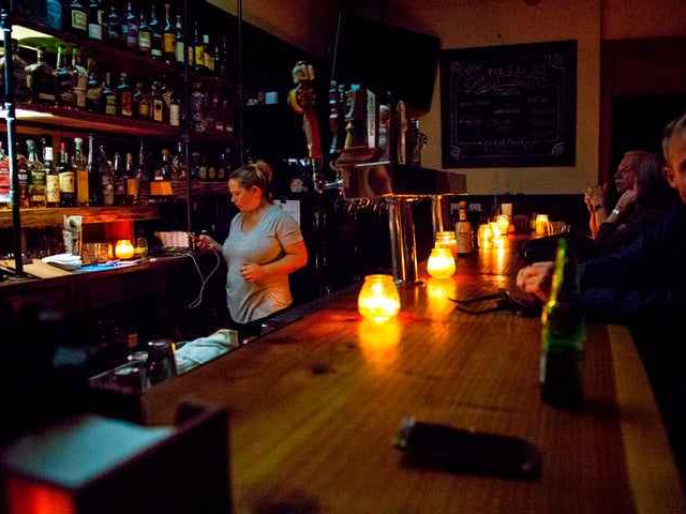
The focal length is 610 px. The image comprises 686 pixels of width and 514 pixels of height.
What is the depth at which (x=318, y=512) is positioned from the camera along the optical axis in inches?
26.7

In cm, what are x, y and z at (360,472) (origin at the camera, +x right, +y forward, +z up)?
(2, 77, -27)

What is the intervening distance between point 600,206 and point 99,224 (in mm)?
3982

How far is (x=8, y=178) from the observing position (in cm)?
289

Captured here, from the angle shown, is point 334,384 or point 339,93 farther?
point 339,93

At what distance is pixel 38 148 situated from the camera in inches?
133

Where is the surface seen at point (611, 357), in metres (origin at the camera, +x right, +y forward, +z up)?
(0.58, 1.32, -0.22)

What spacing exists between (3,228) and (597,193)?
441cm

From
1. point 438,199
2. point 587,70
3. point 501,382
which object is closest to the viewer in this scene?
point 501,382

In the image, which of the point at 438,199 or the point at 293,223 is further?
the point at 293,223

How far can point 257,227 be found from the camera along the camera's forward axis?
3.30 m

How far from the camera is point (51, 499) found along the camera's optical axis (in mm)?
407

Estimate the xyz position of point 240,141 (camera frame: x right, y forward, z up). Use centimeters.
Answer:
(-73, 441, 83)

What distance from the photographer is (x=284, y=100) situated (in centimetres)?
514

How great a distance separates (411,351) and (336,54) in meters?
4.44

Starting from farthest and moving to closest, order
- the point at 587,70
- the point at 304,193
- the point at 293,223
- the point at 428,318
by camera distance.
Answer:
the point at 587,70
the point at 304,193
the point at 293,223
the point at 428,318

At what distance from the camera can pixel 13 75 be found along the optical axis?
8.88 feet

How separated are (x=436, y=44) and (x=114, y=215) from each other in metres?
4.12

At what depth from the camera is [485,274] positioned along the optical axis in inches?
101

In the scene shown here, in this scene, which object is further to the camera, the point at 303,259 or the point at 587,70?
the point at 587,70

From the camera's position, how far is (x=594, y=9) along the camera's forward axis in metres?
5.86

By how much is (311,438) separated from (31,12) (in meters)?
2.68

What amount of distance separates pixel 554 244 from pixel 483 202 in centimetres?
360
